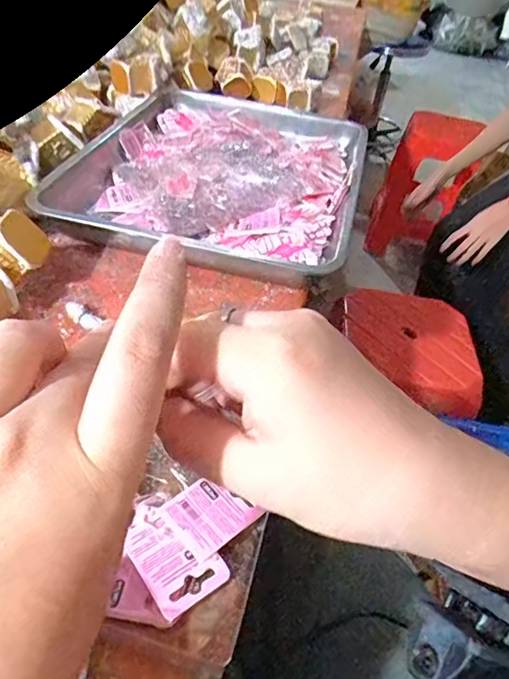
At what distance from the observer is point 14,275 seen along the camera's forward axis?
46.5 centimetres

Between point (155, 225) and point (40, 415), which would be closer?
point (40, 415)

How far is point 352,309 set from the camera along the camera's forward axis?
3.420 ft

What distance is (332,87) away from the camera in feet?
3.428

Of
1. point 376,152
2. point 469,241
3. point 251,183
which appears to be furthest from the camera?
point 376,152

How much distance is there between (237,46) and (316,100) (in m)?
0.187

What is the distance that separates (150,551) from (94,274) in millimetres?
311

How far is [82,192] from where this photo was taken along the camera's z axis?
62.9 centimetres

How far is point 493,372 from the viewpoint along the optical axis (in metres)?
1.461

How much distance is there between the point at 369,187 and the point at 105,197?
213.0 centimetres

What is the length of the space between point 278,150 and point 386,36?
1.697m

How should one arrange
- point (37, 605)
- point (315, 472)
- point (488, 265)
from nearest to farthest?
1. point (37, 605)
2. point (315, 472)
3. point (488, 265)

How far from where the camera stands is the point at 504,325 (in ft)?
5.439

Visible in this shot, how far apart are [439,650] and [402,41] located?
2256mm

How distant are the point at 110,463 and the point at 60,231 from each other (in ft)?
1.580

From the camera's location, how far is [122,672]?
0.270 meters

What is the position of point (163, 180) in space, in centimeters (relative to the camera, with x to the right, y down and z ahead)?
(-11.3, -19.8, 62.8)

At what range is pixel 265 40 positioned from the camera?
3.288 feet

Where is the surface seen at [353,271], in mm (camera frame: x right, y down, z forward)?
(375, -255, 1905)

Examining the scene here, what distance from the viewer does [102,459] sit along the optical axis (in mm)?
139

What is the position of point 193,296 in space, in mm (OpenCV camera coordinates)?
(-63, -44, 520)

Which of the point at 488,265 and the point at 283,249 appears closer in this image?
the point at 283,249

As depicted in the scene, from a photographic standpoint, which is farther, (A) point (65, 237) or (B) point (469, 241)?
(B) point (469, 241)
